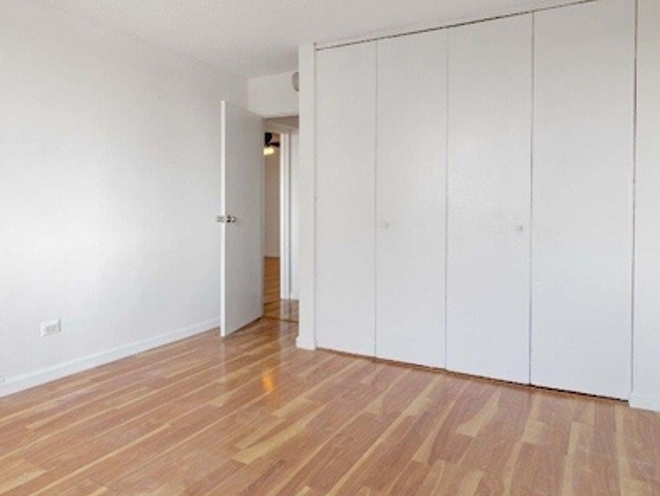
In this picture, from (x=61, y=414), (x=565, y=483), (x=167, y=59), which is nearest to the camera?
(x=565, y=483)

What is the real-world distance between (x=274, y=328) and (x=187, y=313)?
31.6 inches

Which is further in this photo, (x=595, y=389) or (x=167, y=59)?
(x=167, y=59)

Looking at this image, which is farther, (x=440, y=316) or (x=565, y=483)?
(x=440, y=316)

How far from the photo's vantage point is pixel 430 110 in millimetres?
3214

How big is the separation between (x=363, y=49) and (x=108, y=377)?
2857 mm

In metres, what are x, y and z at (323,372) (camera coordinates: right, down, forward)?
(-0.06, 0.82, 3.22)

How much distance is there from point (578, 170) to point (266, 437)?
7.51 feet

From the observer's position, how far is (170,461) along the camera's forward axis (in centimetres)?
204

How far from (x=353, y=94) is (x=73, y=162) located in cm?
201

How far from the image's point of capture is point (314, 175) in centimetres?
360

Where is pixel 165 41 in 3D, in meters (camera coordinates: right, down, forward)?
(-1.26, -1.57, 3.34)

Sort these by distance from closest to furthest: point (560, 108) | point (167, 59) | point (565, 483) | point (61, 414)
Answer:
point (565, 483) < point (61, 414) < point (560, 108) < point (167, 59)

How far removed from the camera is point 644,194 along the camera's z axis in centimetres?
271

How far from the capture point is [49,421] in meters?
2.34

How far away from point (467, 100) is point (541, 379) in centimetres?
180

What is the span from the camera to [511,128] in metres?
3.00

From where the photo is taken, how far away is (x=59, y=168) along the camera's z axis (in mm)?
2798

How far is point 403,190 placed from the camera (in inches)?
132

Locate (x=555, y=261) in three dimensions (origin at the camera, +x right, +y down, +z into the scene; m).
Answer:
(1.33, 0.07, 2.96)

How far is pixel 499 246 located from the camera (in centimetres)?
309

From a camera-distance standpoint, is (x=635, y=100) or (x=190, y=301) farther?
(x=190, y=301)

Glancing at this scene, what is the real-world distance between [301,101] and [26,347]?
99.2 inches
